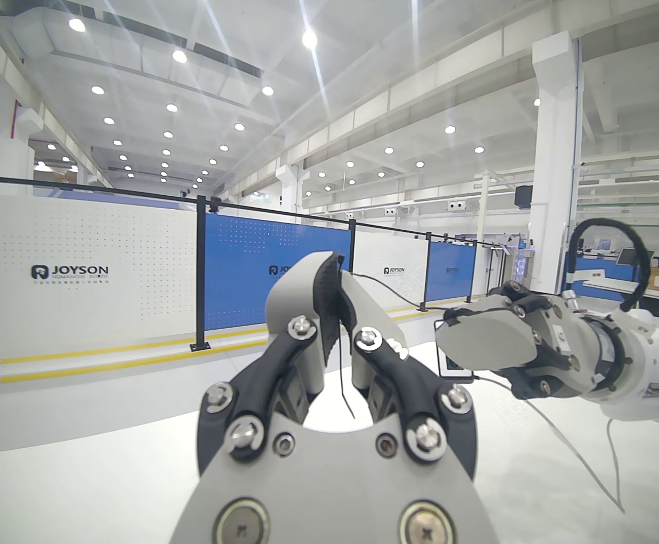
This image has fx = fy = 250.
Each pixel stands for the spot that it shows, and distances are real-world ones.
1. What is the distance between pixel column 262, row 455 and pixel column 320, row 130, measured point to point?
approx. 7.13 meters
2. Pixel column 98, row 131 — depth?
approx. 5.40 meters
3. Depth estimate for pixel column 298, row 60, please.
approx. 4.33 meters
